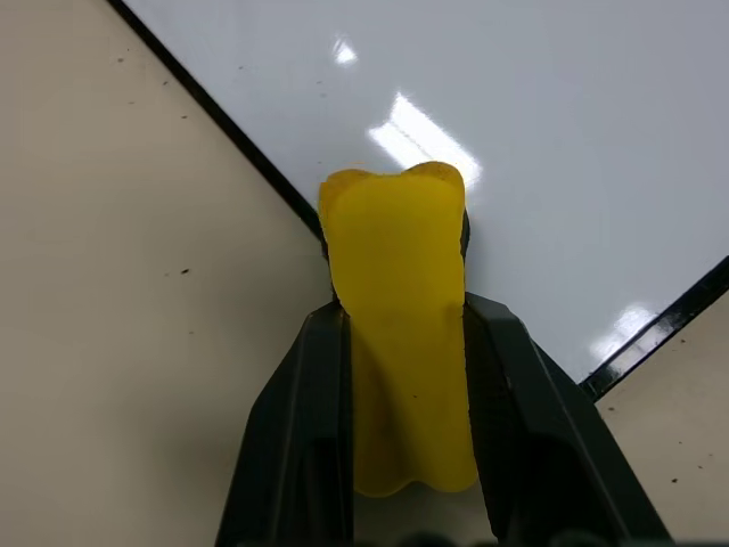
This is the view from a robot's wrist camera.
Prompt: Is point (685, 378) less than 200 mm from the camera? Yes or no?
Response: Yes

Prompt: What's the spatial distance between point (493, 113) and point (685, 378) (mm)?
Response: 78

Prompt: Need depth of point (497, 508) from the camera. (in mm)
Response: 75

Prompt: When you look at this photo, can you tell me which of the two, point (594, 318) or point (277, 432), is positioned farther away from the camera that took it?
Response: point (594, 318)

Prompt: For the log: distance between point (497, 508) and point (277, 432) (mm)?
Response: 41

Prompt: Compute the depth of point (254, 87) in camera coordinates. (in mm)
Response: 134

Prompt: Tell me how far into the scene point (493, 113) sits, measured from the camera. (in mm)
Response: 118

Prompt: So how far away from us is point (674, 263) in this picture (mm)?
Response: 100

